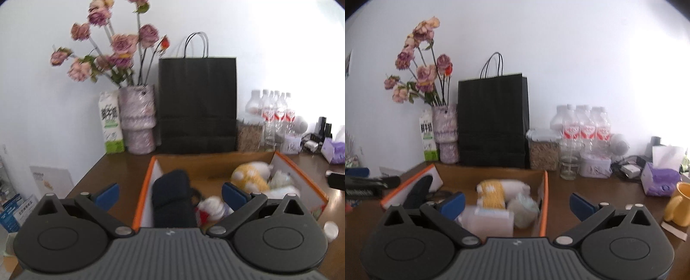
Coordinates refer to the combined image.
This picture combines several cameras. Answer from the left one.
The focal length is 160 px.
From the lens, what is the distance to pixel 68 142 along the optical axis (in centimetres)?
72.1

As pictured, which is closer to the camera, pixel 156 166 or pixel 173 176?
pixel 173 176

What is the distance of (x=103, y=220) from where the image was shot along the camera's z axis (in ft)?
0.212

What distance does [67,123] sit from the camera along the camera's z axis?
683 mm

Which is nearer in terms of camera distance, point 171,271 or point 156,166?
point 171,271

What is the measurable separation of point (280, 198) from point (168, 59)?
1.588ft

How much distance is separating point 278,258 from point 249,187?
28.0 centimetres

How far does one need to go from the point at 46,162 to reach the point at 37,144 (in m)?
0.126

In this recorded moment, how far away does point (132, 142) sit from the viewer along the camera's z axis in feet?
1.883

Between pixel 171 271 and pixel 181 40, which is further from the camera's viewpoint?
pixel 181 40

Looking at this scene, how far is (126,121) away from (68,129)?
40.0cm

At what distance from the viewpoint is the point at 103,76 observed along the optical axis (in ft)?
1.943

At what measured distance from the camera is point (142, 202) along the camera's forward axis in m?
0.235

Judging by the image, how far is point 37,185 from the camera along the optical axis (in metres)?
0.877

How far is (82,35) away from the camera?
0.360m

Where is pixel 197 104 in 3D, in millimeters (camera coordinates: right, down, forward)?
(87, -129, 504)

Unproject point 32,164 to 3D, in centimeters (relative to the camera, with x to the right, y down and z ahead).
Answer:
(-97.0, 14.3, 81.4)
